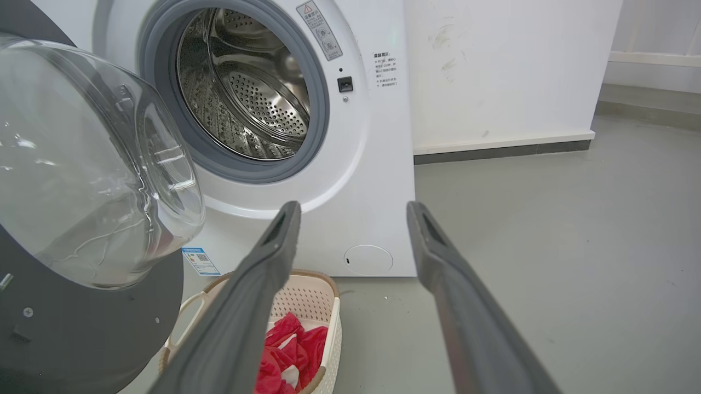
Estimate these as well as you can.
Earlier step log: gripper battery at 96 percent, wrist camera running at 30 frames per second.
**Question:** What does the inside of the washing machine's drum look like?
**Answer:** It is shiny metal dotted with many small holes.

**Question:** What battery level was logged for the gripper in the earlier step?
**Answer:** 96 percent

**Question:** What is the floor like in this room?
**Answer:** Smooth, plain grey floor

**Question:** Order the dark skirting strip near (x=504, y=151) and the point at (x=187, y=24) by distance to the camera: which is closest? Reply in plain English.
**Answer:** Between the dark skirting strip near (x=504, y=151) and the point at (x=187, y=24), the one that comes first in depth is the point at (x=187, y=24).

**Question:** Where along the depth axis is the point near (x=510, y=66), counting from the camera? Reply in plain English.
**Answer:** The point near (x=510, y=66) sits 34.6 inches from the camera.

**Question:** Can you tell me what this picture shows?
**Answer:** A gripper's two grey fingers point towards a white front-loading washing machine with its door open, and a basket holding red fabric sits on the floor below.

**Question:** Measured from the camera, is the point at (x=132, y=42) farther than the point at (x=564, y=151)? Reply YES or NO.
**Answer:** NO.

